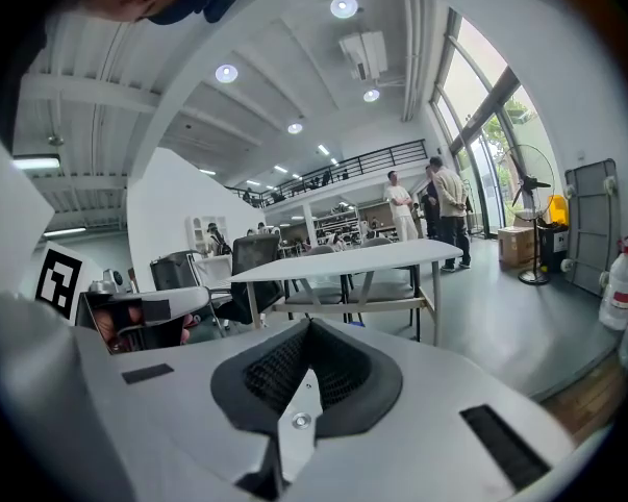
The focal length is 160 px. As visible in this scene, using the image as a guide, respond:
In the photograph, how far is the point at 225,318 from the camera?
107.0cm

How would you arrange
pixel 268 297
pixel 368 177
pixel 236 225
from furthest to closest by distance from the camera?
pixel 368 177 → pixel 236 225 → pixel 268 297

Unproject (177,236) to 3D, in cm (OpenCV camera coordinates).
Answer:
(-279.2, -26.4, 261.6)

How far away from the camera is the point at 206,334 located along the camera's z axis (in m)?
1.551

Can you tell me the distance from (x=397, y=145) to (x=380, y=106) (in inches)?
63.81

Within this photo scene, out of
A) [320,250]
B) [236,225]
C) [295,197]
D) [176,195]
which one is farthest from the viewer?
[295,197]

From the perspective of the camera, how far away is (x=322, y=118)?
197.89 inches

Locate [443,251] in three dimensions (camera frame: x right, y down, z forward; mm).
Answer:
(479, 6, 487)

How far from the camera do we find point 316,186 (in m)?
6.455

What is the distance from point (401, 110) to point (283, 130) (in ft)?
15.452

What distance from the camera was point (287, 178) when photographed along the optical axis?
275.22 inches

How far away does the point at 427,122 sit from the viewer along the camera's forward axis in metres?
3.343

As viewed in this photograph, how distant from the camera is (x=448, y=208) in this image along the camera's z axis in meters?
1.730

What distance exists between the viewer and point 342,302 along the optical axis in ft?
3.546

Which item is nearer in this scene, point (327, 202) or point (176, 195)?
point (176, 195)

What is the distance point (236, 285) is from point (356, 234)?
17.348 ft

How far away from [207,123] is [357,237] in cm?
702.9

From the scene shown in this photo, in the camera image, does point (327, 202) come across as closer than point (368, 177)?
No

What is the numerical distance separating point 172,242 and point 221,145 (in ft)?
18.902

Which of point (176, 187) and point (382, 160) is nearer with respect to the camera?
point (176, 187)

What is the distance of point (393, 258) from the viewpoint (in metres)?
0.581

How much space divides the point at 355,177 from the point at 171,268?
5768mm

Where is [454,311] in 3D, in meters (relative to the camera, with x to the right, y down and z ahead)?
(1.256, 0.559, 1.084)
